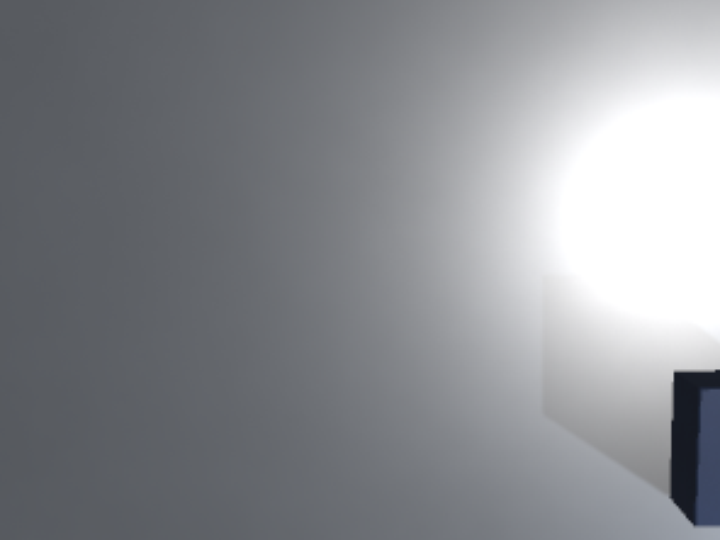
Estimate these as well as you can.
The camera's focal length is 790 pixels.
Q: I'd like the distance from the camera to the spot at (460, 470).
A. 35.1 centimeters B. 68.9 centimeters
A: A.
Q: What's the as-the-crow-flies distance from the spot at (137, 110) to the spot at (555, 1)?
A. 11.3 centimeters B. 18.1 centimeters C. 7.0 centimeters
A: B.
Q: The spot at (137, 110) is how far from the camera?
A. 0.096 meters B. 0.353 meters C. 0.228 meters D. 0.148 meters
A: B.
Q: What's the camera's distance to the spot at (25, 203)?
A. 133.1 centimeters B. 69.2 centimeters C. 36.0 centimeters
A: C.
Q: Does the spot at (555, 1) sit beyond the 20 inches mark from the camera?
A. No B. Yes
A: A.
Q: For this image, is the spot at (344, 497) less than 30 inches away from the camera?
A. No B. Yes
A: B.
